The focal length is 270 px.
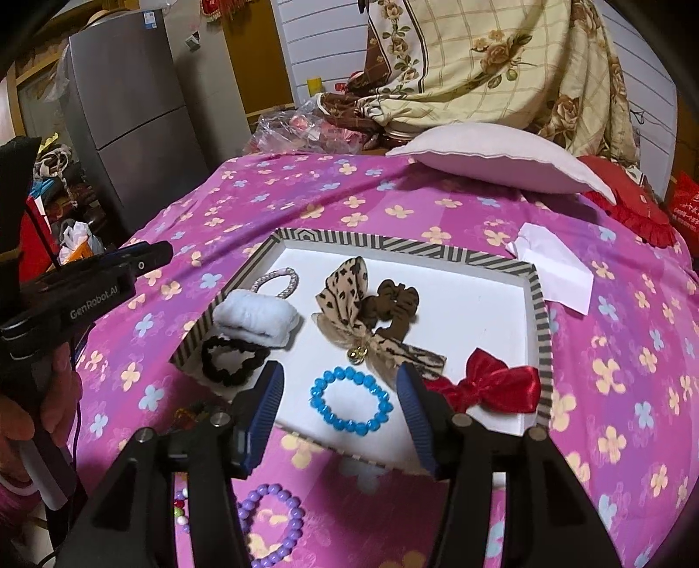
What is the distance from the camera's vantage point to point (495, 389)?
0.553 feet

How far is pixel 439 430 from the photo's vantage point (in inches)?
2.87

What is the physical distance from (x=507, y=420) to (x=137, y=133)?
1493 millimetres

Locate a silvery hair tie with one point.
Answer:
(275, 282)

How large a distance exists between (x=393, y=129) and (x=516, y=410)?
0.809 meters

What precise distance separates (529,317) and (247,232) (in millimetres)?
403

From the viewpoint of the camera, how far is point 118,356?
287mm

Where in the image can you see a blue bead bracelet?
(350, 401)

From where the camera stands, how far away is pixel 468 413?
0.183 metres

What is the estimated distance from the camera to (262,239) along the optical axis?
1.335 ft

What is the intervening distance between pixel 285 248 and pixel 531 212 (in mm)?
400

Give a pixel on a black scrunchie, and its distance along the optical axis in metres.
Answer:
[232, 361], 0.253 metres

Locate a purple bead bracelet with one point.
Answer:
[273,524]

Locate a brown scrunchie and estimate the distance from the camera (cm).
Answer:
(393, 304), 24.7 cm

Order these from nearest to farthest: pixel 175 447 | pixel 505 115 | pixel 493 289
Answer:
pixel 175 447 → pixel 493 289 → pixel 505 115

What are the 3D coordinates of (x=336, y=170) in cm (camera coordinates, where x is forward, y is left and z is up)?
(56.1, 0.2, 29.2)

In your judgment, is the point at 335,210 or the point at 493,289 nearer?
the point at 493,289

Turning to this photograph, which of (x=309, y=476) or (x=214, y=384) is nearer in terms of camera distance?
(x=309, y=476)

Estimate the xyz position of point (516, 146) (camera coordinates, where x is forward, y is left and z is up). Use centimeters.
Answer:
(31.4, -29.6, 25.2)

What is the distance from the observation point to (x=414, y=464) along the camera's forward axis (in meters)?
0.166

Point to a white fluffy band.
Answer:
[256,317]

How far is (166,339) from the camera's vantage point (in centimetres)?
29.5

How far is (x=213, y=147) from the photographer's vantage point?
1.412 metres
